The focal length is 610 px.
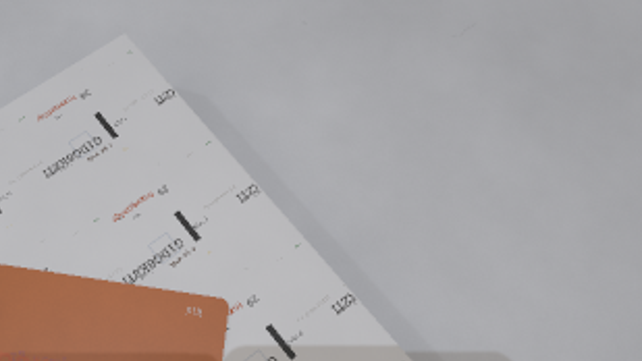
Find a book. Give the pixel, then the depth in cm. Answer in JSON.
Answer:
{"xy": [125, 218], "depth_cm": 21.2}

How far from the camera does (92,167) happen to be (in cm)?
21.6

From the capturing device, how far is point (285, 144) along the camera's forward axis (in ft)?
0.90

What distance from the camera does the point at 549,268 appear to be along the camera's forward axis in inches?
10.95

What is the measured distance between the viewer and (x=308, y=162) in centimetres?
27.3

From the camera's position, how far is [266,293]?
0.21 meters

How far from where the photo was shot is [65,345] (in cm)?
18.9

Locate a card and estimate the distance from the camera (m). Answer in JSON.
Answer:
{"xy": [96, 355], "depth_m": 0.191}

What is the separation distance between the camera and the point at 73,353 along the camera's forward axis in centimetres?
18.9
